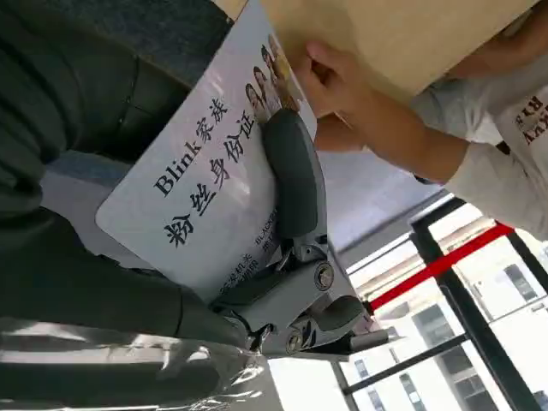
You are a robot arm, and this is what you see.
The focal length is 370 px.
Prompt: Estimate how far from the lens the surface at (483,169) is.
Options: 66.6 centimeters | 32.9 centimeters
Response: 66.6 centimeters

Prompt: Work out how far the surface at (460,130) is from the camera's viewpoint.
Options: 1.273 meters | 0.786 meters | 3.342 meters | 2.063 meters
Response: 0.786 meters

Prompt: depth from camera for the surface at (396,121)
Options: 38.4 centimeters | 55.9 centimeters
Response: 55.9 centimeters

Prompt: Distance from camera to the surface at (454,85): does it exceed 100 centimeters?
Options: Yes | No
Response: No

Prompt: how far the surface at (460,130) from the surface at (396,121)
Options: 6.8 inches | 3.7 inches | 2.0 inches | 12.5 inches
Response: 12.5 inches

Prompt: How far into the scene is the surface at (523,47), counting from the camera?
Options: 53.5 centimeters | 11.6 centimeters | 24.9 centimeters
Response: 53.5 centimeters

